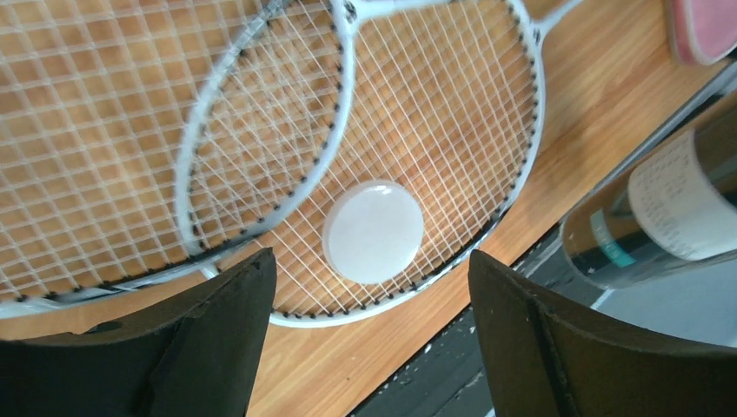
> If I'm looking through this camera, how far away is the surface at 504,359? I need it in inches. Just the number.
4.2
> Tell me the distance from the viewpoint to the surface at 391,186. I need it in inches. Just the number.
8.8
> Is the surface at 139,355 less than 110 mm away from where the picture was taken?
yes
